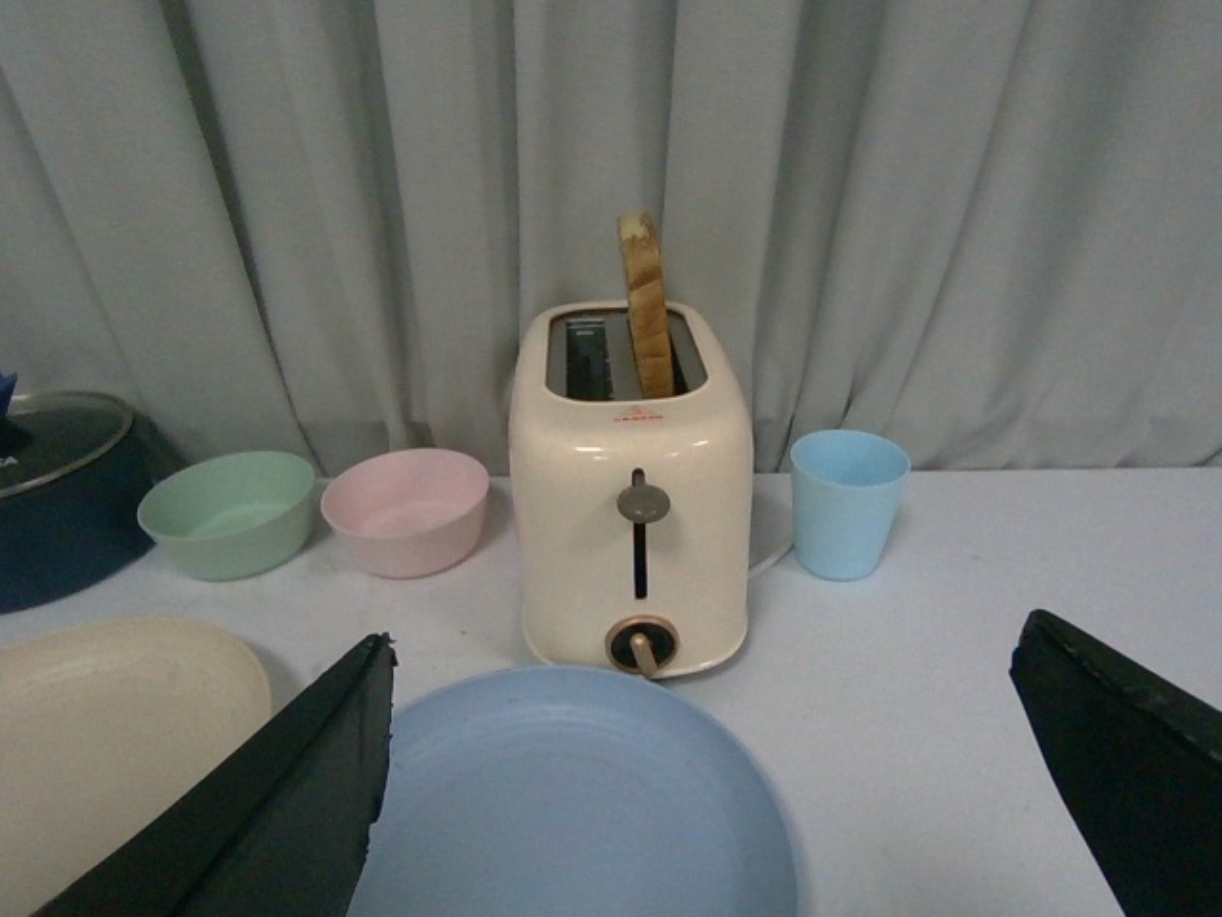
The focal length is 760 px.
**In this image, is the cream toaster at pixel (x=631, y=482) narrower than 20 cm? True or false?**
true

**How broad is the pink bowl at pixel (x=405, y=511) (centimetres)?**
about 11.2 cm

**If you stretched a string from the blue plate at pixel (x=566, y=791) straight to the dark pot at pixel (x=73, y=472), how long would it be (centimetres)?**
about 38.3 cm

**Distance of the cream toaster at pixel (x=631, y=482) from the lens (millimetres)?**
about 364 mm

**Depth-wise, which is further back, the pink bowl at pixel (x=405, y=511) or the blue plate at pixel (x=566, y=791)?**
the pink bowl

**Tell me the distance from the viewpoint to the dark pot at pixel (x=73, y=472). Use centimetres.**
about 49.1 cm

